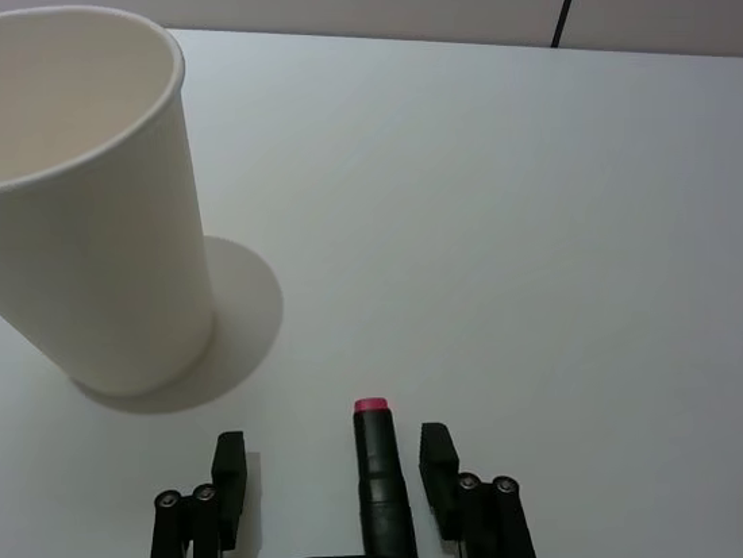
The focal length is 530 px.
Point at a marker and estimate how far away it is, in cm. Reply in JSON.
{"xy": [384, 505], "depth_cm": 16.1}
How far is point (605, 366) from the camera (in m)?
0.205
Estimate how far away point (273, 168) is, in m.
0.288
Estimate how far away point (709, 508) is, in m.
0.171
